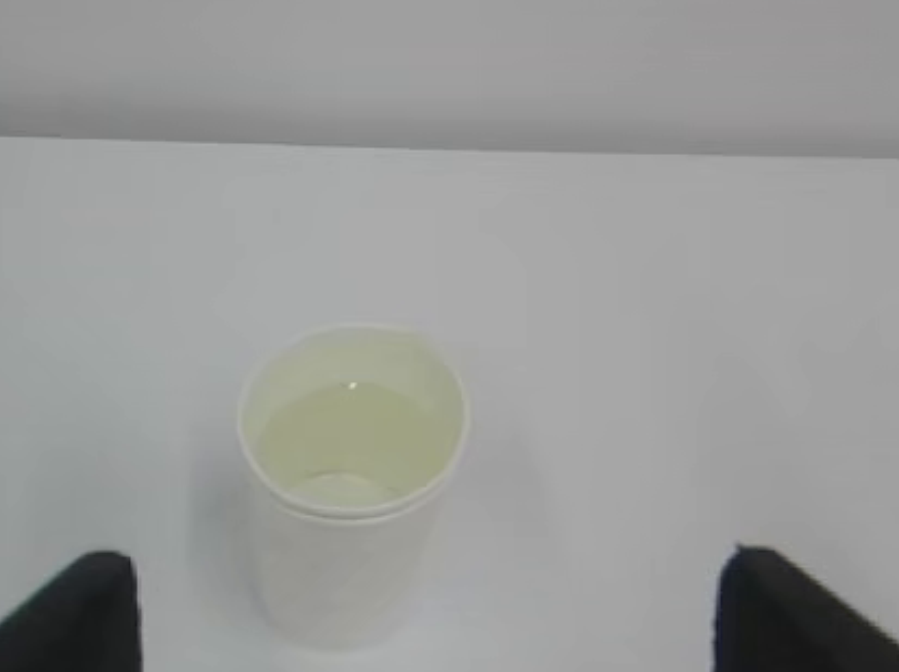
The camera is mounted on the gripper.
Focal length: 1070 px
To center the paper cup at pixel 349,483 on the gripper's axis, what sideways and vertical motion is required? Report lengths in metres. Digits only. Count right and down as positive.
-0.024, 0.102
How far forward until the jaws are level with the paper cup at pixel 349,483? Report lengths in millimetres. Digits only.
224
